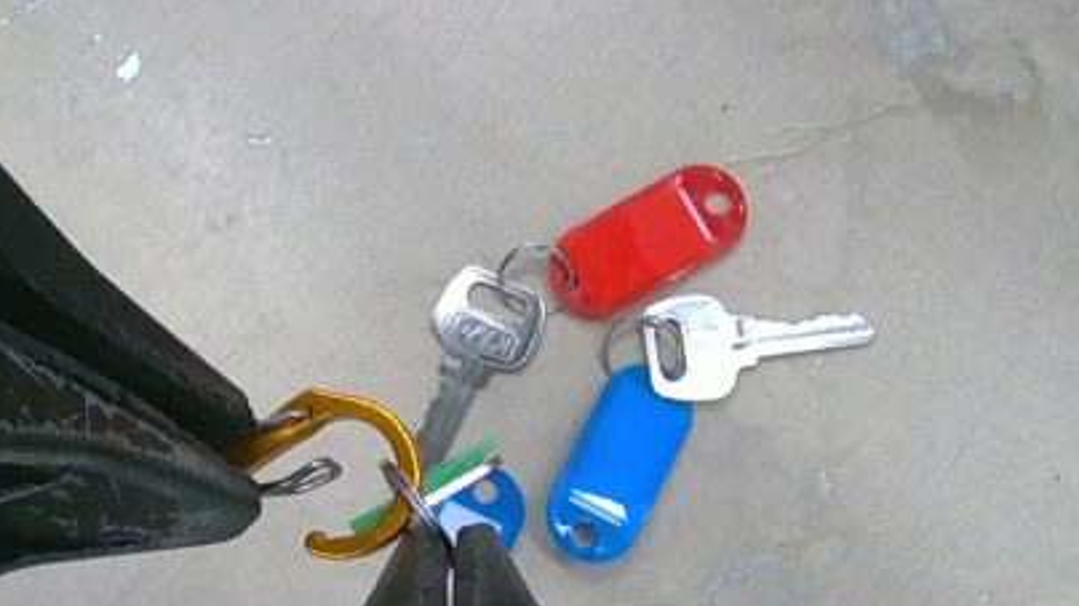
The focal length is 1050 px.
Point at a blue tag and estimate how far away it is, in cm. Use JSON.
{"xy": [628, 447], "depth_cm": 24.0}
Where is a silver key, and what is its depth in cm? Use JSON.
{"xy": [722, 340], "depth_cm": 24.2}
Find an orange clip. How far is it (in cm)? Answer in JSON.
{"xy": [313, 407], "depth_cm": 14.4}
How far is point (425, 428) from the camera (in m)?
0.249
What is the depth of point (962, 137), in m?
0.242
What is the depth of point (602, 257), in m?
0.242
